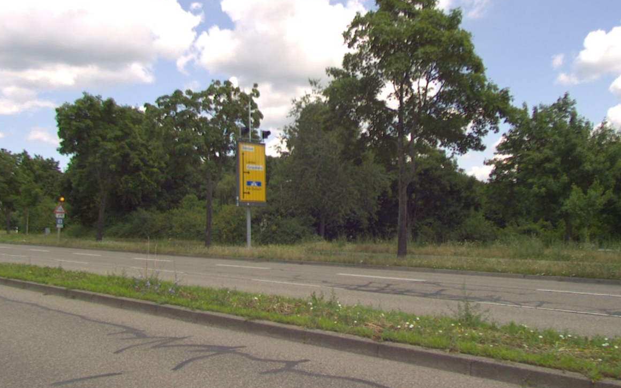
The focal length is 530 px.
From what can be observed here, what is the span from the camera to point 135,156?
117ft

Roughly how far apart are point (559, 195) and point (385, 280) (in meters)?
22.1

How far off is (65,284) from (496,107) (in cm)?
1512

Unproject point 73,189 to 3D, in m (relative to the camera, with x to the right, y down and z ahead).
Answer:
(-21.32, -0.37, 47.51)

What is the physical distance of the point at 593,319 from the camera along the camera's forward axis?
8.52 metres

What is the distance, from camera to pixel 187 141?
86.4 ft

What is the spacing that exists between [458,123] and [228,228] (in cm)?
2125

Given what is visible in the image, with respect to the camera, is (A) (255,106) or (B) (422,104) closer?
(B) (422,104)

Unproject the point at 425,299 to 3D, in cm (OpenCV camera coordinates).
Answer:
(236, 211, 1099)

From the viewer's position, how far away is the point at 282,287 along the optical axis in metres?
13.0

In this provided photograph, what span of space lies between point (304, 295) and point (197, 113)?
20.7m

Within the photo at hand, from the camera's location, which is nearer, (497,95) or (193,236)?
(497,95)

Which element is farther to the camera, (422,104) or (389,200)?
(389,200)

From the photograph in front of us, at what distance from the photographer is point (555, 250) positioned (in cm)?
2289

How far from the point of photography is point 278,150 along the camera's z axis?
35878mm

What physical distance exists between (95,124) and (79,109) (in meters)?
1.74

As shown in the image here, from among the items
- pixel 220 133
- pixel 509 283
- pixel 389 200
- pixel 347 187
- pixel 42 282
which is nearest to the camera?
pixel 42 282

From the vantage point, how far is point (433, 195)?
41104 mm

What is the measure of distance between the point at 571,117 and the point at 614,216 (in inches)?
278

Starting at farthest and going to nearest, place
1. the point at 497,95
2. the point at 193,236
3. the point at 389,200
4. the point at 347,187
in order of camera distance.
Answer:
the point at 389,200 > the point at 193,236 > the point at 347,187 > the point at 497,95

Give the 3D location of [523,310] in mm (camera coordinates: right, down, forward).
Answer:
(3695, 1966, 9352)

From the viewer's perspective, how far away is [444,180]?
137 feet

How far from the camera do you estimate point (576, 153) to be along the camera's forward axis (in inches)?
1312
